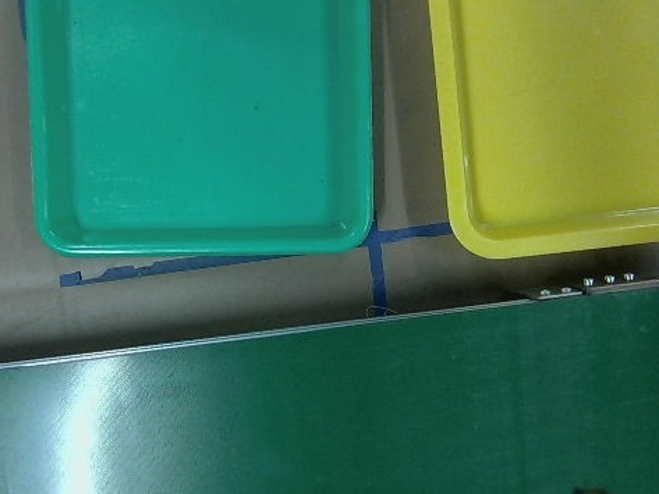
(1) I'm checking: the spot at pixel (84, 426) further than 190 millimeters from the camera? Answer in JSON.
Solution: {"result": true}
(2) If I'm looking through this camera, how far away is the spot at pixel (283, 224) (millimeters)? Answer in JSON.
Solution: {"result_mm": 508}
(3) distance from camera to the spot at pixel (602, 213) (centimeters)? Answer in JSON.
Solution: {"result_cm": 51.0}
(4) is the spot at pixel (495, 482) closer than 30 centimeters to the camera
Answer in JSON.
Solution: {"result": false}
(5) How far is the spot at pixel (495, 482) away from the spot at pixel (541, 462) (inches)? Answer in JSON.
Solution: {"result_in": 1.4}
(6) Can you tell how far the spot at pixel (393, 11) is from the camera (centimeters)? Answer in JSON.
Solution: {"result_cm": 50.6}
